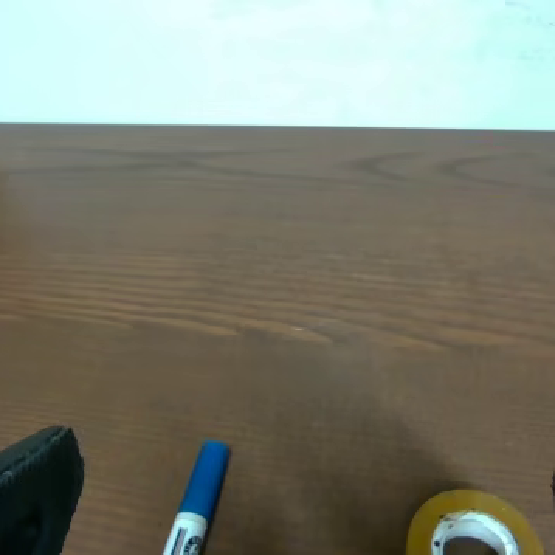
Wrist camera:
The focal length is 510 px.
<question>Would you agree or disagree that, from the camera's view, the tape roll is not on the gripper's left?</question>
<answer>agree</answer>
<question>Which half of the picture would contain the tape roll, left or right, after a flip that keeps the left and right edges where they are?</question>
<answer>right</answer>
